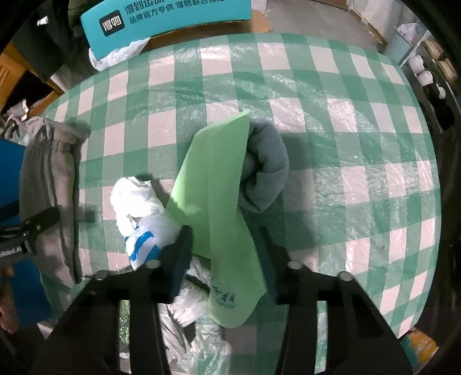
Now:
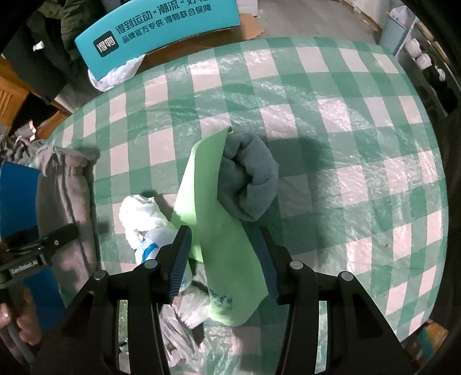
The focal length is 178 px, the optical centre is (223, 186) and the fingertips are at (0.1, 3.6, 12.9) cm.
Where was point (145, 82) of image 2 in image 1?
[151, 61]
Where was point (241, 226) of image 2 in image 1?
[243, 218]
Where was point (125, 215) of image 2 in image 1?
[118, 198]
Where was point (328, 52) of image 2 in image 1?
[340, 54]
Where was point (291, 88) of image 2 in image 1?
[302, 84]
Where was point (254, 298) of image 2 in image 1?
[253, 297]
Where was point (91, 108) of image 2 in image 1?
[89, 85]
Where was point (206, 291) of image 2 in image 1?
[201, 287]
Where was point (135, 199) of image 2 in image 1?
[130, 181]
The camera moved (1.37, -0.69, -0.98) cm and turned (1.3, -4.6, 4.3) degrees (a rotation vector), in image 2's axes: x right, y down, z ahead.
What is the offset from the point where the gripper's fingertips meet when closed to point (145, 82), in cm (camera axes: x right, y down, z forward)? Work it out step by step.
Same point in image 1: (151, 61)
Lens distortion: too large to triangulate
Depth by eye ≈ 17.2 cm
Right of the camera ≈ -9.3 cm
Down from the camera ≈ -12.5 cm
From the fingertips = (right, down, depth) - fingertips = (-9.3, -12.5, 17.2) - (0.1, 3.6, 12.9) = (-9.4, -16.1, 4.3) cm
Between the fingers? no
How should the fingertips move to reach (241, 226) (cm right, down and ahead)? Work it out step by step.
Same point in image 1: (243, 218)
Lens distortion: small
Corrected for the turn = (243, 218) rotated by (-1.3, 4.6, -4.3) degrees = (260, 220)
Parallax in x = 260 - 241 = 19 px
Pixels from centre = 260 - 223 = 37 px
Depth = (focal length * move right - pixels from centre * move ahead) / parallax = (178 * 1.37 - 37 * (-0.98)) / 19 = (243.86 - (-36.26)) / 19 = 280.12 / 19 = 14.7 cm
Right of the camera = (x - centre x) * depth / focal length = (241 - 223) * 14.7 / 178 = 1.5 cm
Down from the camera = (y - centre y) * depth / focal length = (226 - 186) * 14.7 / 178 = 3.3 cm
From the fingertips = (right, down, depth) - fingertips = (1.5, 3.3, 14.7) - (0.1, 3.6, 12.9) = (1.4, -0.3, 1.8) cm
Between the fingers? no
